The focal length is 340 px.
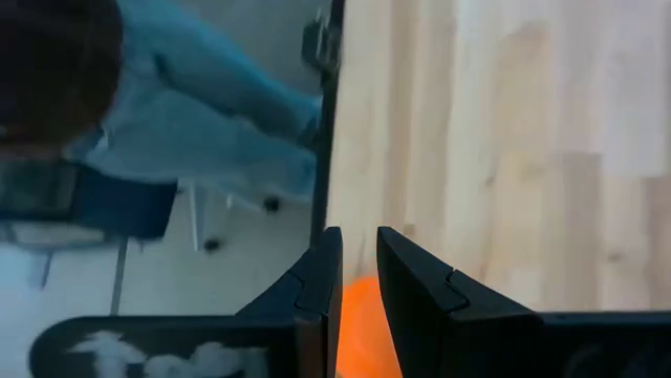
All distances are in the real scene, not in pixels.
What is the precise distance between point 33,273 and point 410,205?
270.8cm

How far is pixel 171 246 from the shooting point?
1.77 meters

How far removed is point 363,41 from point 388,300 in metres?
0.39

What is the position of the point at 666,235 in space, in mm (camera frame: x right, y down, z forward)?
(274, 40, 277)

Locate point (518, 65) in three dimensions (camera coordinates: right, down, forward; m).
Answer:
(0.187, -0.122, 0.341)

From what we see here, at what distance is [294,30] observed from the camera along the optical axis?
1469 millimetres

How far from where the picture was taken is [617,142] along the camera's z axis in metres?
0.30

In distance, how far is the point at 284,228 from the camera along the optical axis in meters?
1.46

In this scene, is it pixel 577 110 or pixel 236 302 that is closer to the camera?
pixel 577 110

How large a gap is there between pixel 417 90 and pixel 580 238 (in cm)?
21.6

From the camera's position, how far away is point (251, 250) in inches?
60.26

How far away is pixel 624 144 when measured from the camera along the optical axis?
296 millimetres

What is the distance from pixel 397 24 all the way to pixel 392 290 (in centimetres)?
38.9

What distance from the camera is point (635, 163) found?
0.29m

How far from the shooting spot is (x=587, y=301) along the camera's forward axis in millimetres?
296

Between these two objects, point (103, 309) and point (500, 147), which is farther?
point (103, 309)

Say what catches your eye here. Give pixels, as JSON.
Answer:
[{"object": "person", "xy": [157, 95]}]
